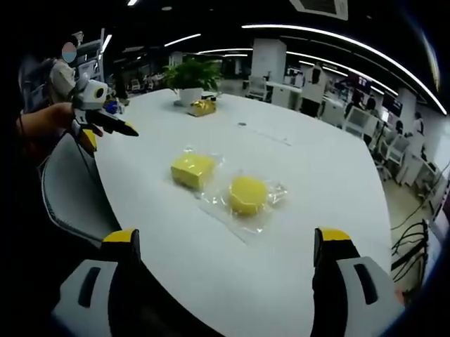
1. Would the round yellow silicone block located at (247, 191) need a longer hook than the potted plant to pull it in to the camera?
no
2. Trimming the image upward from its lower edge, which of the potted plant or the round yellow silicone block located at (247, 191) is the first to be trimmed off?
the round yellow silicone block
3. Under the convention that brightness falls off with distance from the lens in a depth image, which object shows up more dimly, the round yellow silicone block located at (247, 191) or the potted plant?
the potted plant
